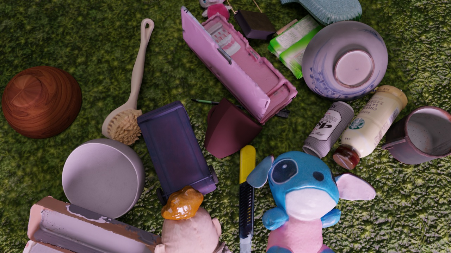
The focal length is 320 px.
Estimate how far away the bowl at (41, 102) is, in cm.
60.4
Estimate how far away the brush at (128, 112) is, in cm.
61.5
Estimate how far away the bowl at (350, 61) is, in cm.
55.5
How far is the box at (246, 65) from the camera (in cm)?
56.7
